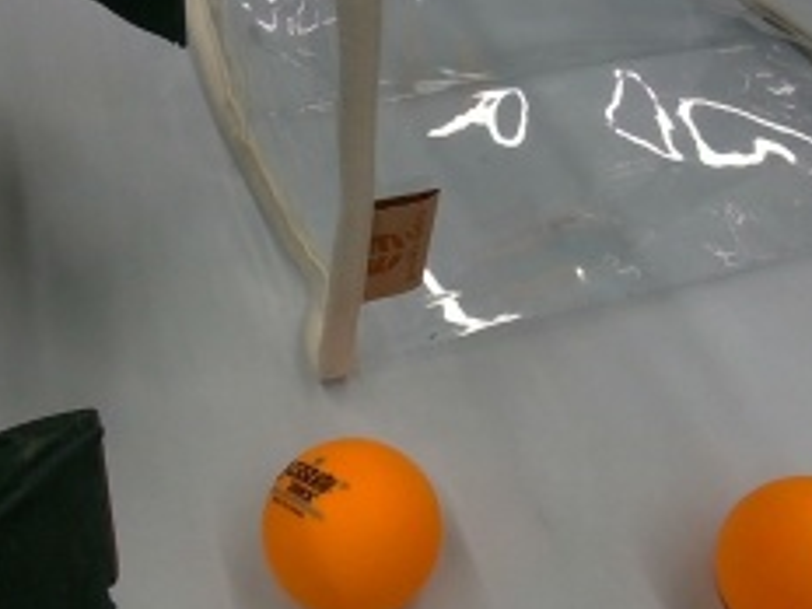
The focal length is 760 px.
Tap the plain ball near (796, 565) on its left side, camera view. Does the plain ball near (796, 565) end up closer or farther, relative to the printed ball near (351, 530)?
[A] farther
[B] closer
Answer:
[A]
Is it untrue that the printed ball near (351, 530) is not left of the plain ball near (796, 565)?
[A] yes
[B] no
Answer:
[A]
